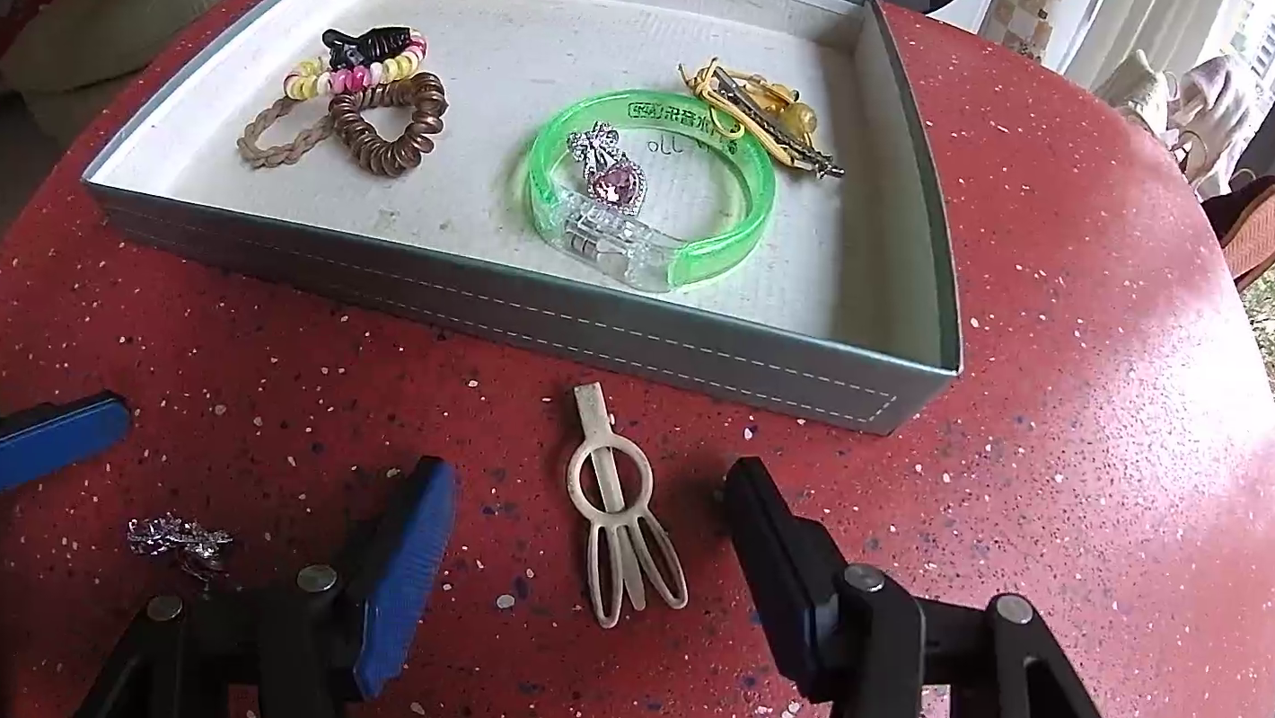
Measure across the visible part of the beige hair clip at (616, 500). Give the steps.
Actual span ≈ 1.7 cm
Opposite edges: (577, 511), (652, 490)
Span in pixels = √((652 - 577)² + (511 - 490)²) = 78 px
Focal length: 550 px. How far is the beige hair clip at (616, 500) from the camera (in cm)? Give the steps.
Distance = focal length · actual span / span in pixels = 550 · 1.7 / 78 = 12.0 cm
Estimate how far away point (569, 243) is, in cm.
15.3
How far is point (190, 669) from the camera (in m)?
0.052
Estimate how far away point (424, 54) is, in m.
0.201
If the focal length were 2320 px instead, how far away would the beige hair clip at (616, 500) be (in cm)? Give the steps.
Distance = focal length · actual span / span in pixels = 2320 · 1.7 / 78 = 50.6 cm
